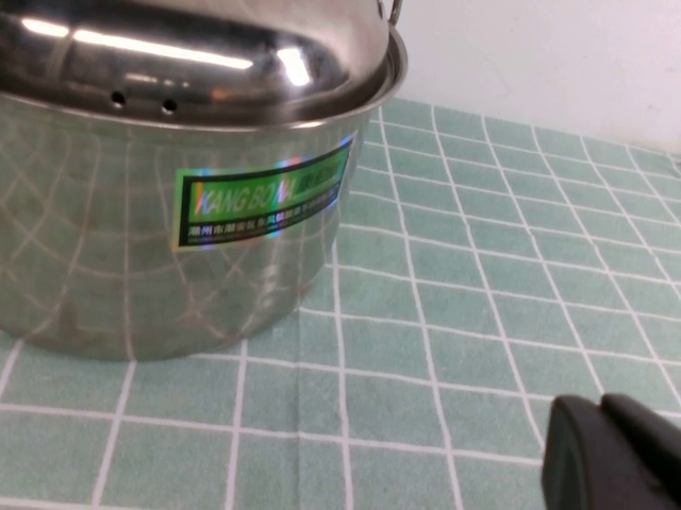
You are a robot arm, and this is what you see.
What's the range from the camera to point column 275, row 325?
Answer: 12.8 inches
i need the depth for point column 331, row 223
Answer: 12.5 inches
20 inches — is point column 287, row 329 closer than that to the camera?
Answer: yes
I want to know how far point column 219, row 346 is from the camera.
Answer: 12.0 inches
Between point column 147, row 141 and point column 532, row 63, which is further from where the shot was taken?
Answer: point column 532, row 63
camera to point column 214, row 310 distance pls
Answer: 11.1 inches
